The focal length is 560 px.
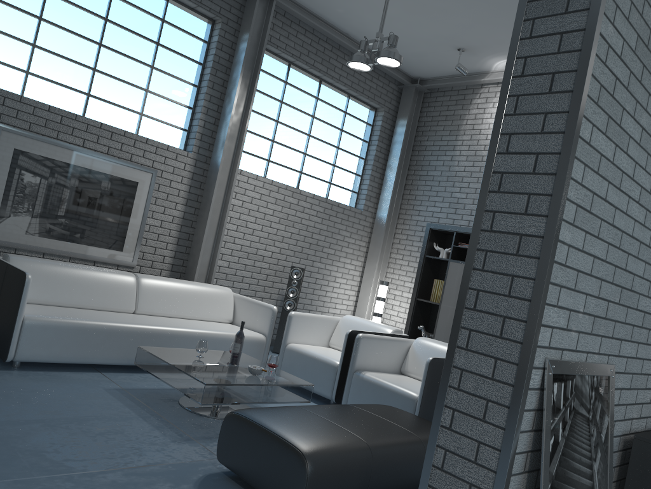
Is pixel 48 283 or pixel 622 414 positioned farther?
pixel 48 283

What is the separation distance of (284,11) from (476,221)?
17.6 ft

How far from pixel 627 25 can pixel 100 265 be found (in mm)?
4862

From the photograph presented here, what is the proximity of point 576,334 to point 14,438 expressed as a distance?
2.58m

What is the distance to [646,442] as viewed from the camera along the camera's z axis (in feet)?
8.20

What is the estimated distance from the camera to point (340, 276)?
307 inches

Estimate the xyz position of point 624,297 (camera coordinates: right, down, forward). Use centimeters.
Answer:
(127, 22, 239)

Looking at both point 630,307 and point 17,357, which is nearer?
point 630,307

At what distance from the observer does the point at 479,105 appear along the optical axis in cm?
750

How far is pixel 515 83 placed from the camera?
2.06 meters

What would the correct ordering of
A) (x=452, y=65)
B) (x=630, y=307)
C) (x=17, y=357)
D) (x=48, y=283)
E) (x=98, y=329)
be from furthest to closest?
(x=452, y=65) > (x=48, y=283) > (x=98, y=329) > (x=17, y=357) > (x=630, y=307)

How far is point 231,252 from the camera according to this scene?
21.4 feet

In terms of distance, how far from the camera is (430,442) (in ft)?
6.68

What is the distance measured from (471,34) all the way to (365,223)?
287 cm

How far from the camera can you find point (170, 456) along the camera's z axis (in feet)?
9.51

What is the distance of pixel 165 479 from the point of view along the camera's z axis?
8.60ft

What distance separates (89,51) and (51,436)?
388 centimetres

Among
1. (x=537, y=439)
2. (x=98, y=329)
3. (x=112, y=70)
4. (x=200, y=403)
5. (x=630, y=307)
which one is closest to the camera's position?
(x=537, y=439)

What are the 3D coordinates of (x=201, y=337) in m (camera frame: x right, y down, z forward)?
(-1.04, 0.78, 4.75)

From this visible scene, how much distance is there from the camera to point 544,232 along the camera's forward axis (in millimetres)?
1881

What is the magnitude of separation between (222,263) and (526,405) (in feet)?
16.2

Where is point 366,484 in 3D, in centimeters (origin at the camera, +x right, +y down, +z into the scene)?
(19, 113, 266)
